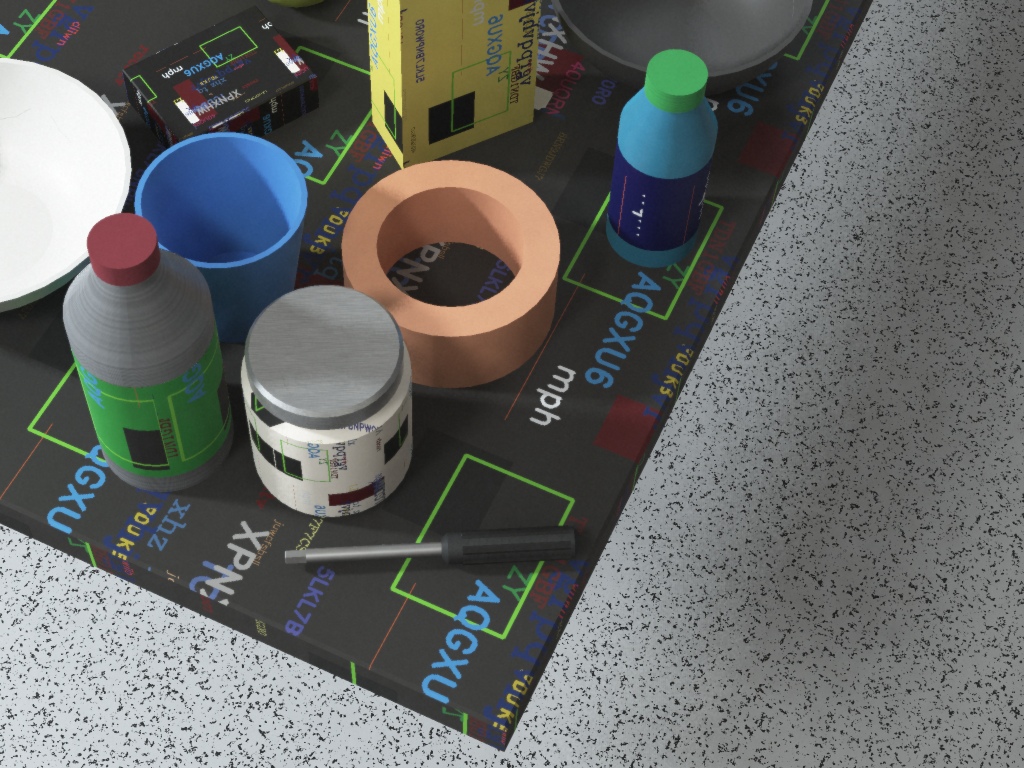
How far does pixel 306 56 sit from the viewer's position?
3.538ft

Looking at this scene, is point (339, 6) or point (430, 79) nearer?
point (430, 79)

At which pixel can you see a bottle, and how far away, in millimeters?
(148, 358), 826 millimeters

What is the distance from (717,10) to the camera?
1.103 m

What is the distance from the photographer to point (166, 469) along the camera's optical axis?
35.62 inches

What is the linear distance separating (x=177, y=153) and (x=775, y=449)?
98.1cm

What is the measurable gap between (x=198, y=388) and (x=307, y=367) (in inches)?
2.15

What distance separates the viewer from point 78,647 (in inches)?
65.57

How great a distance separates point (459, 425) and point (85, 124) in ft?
0.865

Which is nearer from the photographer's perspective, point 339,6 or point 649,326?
point 649,326

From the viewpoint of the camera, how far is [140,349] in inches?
32.42

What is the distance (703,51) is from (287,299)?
343 millimetres

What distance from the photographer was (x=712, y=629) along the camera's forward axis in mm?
1697

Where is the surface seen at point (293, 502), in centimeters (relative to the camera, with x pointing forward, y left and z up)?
(90.8, 10.6, -5.8)

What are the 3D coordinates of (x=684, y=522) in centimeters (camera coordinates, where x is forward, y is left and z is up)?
(175.5, -16.2, -13.0)

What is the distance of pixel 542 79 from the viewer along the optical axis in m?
1.076

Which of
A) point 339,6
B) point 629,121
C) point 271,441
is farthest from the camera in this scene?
point 339,6

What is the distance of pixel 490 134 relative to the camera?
104.7cm
